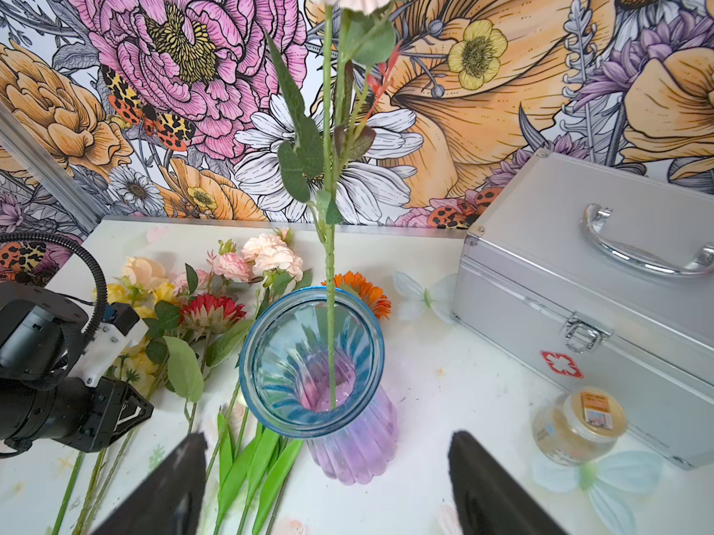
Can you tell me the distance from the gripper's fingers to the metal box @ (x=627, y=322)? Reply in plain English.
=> The distance separating the metal box from the fingertips is 0.290 metres.
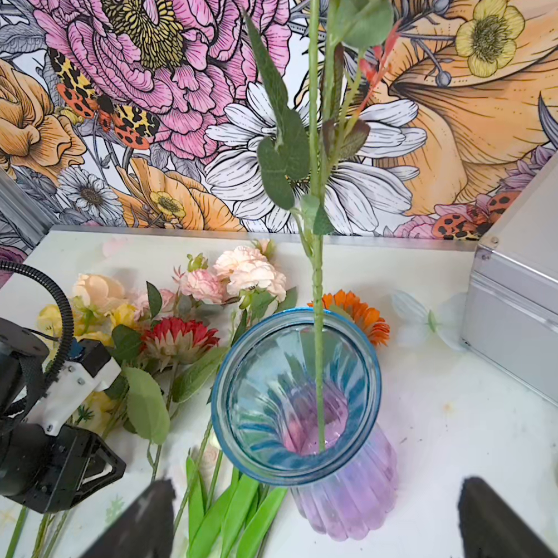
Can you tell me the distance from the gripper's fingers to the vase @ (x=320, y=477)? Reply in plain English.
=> The distance separating the vase from the fingertips is 0.107 metres.
